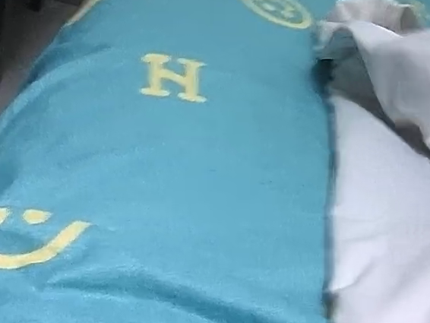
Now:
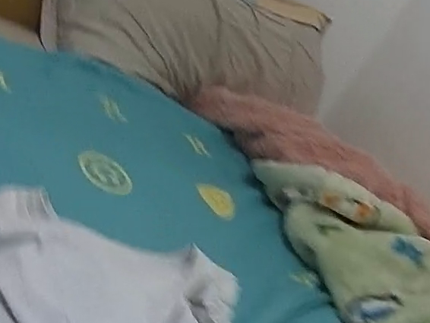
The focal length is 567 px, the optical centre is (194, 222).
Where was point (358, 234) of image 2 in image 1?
out of view
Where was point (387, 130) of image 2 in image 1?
out of view
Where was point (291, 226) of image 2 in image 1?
out of view
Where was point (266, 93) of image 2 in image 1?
out of view
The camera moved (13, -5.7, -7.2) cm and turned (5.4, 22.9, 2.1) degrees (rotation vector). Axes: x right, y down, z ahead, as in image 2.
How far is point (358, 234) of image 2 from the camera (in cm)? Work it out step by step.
In image 1: out of view, so can't triangulate
Estimated depth ≈ 82.7 cm
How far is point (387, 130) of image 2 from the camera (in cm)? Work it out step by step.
In image 1: out of view, so can't triangulate
Estimated depth ≈ 134.2 cm
